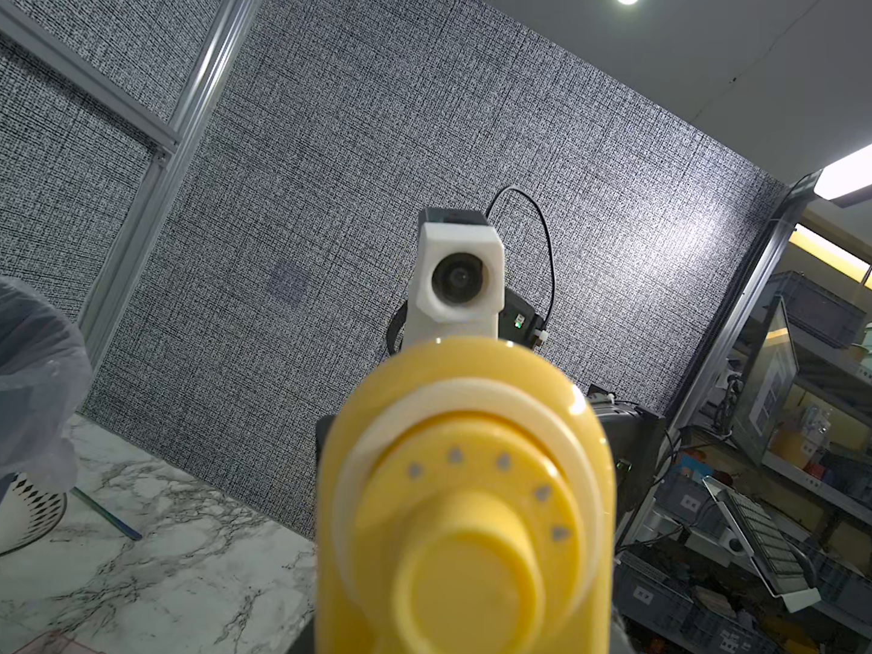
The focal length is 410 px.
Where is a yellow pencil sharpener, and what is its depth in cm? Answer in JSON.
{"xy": [467, 476], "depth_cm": 5.6}
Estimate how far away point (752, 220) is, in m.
0.713
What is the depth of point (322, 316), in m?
0.727
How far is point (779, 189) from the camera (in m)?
0.710
